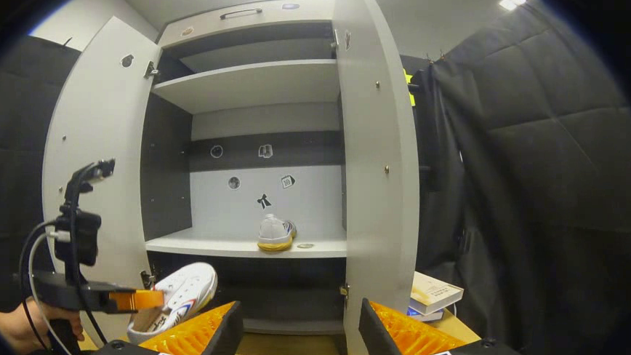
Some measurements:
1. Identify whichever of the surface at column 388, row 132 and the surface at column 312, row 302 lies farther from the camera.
surface at column 312, row 302
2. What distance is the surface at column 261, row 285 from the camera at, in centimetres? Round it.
59
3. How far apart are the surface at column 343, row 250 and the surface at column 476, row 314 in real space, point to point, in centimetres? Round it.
88
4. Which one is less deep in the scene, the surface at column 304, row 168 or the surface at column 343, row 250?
surface at column 343, row 250
